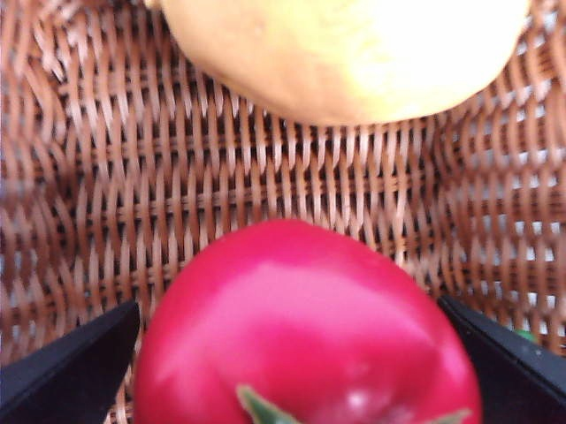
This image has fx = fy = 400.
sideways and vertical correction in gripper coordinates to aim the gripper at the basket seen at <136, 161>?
You'd move 5.4 cm left and 3.9 cm up.
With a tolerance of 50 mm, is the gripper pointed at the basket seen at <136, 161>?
no
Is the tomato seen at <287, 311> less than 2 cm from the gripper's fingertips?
no
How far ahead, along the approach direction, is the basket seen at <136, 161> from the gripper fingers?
About 3.1 cm along the axis.
